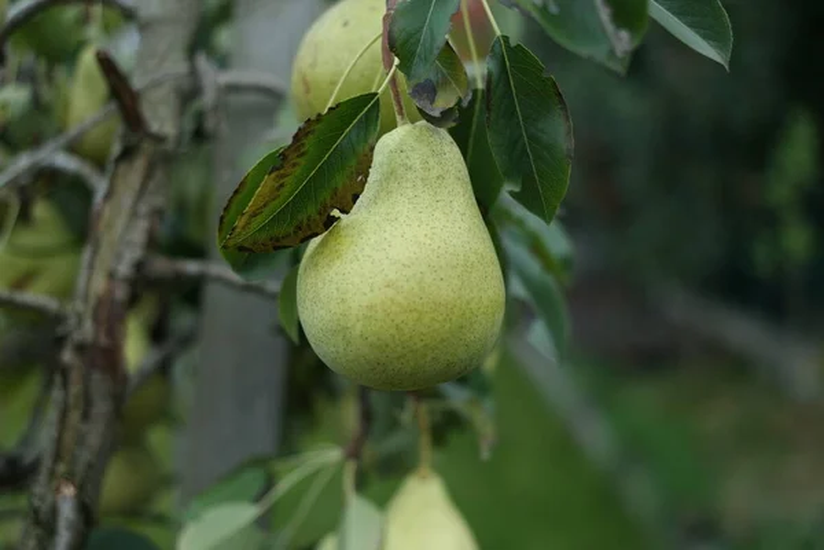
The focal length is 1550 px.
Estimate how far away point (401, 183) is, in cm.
60.3
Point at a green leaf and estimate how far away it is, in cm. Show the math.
Location: (528, 128)
Edge pixels: (504, 36), (551, 220)
Span in the image = sqrt((551 - 504)**2 + (220 - 36)**2) = 190 px
Actual span ~ 7.2 cm
Distance from the camera = focal length * actual span / span in the image = 1550 * 7.2 / 190 = 58.7 cm
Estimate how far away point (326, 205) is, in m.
0.58
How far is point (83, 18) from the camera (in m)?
1.00
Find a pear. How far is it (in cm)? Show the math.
Location: (405, 272)
Edge pixels: (383, 388), (433, 127)
Span in the image = sqrt((433 - 383)**2 + (388 - 127)**2) = 266 px
Actual span ~ 9.9 cm
Distance from the camera = focal length * actual span / span in the image = 1550 * 9.9 / 266 = 57.7 cm
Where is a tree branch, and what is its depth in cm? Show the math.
Location: (203, 274)
Edge pixels: (146, 264), (279, 288)
Span in the image = sqrt((279 - 146)**2 + (288 - 264)**2) = 135 px
Actual span ~ 7.0 cm
Distance from the camera = focal length * actual span / span in the image = 1550 * 7.0 / 135 = 80.4 cm
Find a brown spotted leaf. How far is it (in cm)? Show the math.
Location: (309, 180)
Edge pixels: (243, 250), (378, 102)
Span in the image = sqrt((378 - 243)**2 + (250 - 102)**2) = 200 px
Actual span ~ 7.5 cm
Distance from the camera = focal length * actual span / span in the image = 1550 * 7.5 / 200 = 58.1 cm
